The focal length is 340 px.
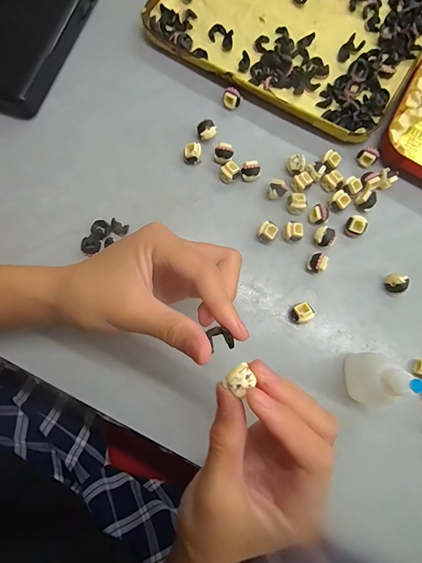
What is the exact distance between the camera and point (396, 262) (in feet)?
0.938

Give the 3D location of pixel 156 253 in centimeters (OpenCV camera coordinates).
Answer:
(-3.1, -1.6, 19.7)

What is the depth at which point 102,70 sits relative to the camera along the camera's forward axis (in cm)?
32.4

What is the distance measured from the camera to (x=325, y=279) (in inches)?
11.20

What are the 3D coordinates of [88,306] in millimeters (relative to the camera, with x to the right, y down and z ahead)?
(-70, 14, 195)

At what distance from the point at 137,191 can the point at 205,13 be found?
194mm

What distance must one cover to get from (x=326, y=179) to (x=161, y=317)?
19.6 cm

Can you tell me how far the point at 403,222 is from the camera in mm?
294

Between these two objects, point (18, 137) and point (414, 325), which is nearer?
point (414, 325)

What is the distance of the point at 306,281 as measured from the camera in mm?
285

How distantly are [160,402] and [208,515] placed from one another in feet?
0.343

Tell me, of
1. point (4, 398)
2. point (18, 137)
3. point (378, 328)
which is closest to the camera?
point (378, 328)

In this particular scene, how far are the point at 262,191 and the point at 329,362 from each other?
15.3cm

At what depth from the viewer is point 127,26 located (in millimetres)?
333

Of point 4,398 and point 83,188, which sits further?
point 4,398

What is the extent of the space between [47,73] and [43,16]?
4.7cm

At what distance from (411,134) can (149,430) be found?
340 millimetres

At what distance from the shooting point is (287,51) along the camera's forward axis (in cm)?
32.0

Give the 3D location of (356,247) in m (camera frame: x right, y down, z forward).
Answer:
(0.123, -0.029, 0.289)

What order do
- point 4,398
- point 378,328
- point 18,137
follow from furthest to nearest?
point 4,398 > point 18,137 > point 378,328

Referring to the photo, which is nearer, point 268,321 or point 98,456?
point 268,321

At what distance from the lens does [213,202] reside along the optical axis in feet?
0.982

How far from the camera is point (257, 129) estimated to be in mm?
313
